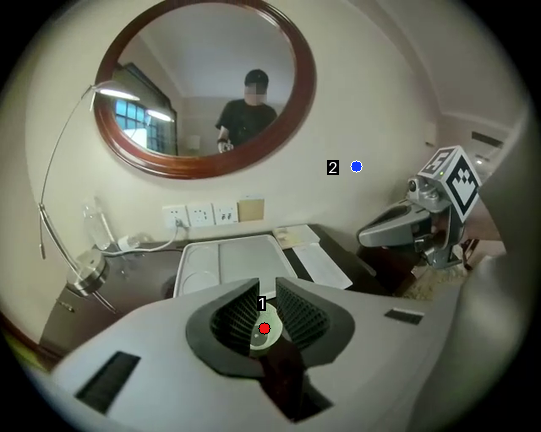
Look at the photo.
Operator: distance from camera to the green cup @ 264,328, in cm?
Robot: 22.2 centimetres
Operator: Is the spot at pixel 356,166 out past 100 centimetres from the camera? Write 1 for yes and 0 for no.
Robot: 0
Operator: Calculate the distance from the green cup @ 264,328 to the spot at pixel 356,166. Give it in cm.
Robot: 78.8 centimetres
